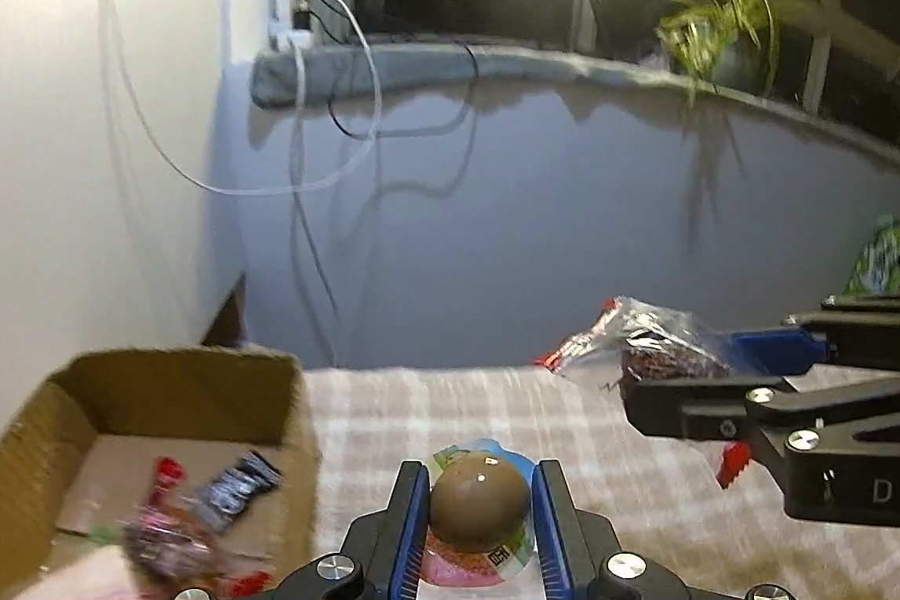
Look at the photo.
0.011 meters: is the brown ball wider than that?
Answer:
Yes.
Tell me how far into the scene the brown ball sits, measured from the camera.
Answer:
0.106 meters.
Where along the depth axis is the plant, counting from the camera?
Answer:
0.534 meters.
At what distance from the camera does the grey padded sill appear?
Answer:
0.539 meters.
